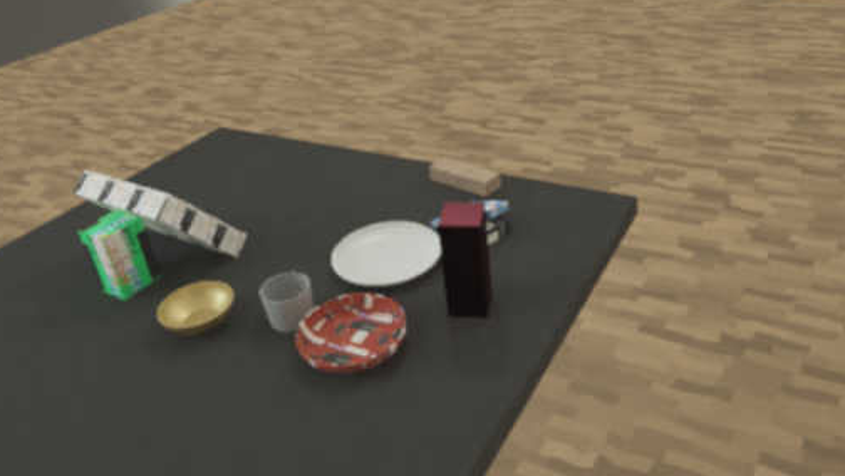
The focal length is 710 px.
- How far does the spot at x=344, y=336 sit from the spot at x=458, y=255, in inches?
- 5.9 in
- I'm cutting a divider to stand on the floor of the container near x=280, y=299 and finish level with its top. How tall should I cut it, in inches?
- 1.3 in
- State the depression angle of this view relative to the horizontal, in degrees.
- 32 degrees
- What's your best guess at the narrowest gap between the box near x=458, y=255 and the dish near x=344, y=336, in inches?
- 1.8 in
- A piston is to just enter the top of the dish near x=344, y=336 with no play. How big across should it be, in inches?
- 4.3 in
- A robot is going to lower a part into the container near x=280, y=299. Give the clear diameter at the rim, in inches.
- 2.0 in
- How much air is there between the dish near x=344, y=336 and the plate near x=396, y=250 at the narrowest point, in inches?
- 1.1 in
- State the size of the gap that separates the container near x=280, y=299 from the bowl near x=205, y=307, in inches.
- 1.4 in
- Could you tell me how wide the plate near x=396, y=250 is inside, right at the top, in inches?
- 5.0 in
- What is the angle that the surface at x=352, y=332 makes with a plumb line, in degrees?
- 90 degrees
